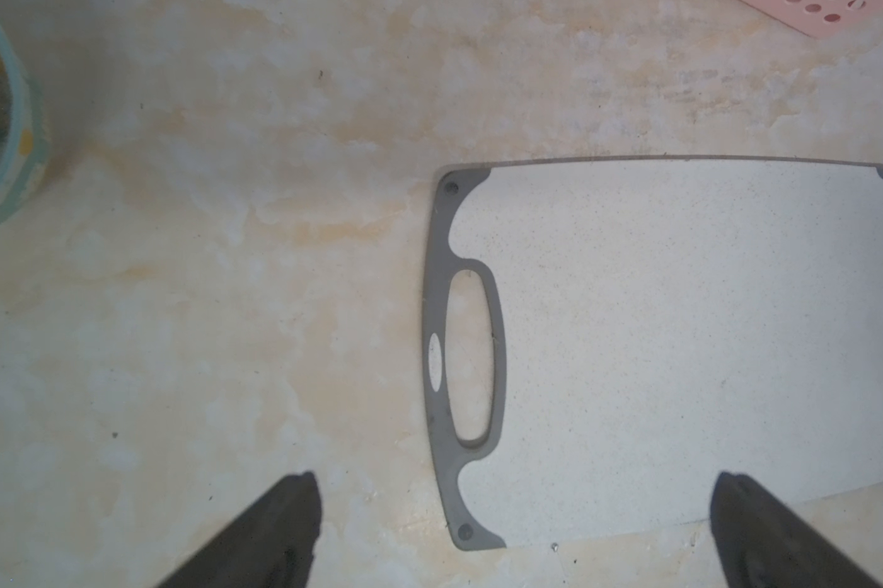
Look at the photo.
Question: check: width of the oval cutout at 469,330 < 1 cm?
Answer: nope

